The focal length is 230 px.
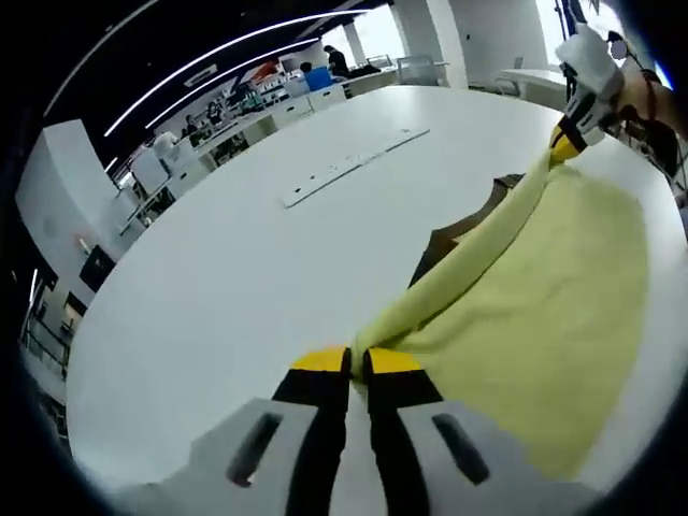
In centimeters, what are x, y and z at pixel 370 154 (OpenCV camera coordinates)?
(2.7, -16.3, 34.7)

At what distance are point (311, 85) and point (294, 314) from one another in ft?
8.520

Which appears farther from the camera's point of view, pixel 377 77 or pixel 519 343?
pixel 377 77

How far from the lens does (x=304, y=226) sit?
266mm

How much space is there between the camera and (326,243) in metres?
0.234

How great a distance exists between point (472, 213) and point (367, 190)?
0.133 metres

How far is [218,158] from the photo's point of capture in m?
3.566

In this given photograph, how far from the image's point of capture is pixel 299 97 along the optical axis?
1819 millimetres

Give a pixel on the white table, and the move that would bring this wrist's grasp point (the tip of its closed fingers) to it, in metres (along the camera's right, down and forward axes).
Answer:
(237, 280), offset (-0.134, -0.020, 0.116)

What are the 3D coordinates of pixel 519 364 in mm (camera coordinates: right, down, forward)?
(98, 65, 95)

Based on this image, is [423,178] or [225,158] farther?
[225,158]

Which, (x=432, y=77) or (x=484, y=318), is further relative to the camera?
(x=432, y=77)

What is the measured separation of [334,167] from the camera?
0.350 meters

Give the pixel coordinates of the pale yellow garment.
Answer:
[548, 290]

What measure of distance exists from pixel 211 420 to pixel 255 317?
0.377ft

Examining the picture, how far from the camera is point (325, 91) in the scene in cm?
185.7

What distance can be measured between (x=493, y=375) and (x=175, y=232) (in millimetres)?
633

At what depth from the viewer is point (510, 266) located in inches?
5.62

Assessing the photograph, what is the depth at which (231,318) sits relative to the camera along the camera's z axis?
203mm
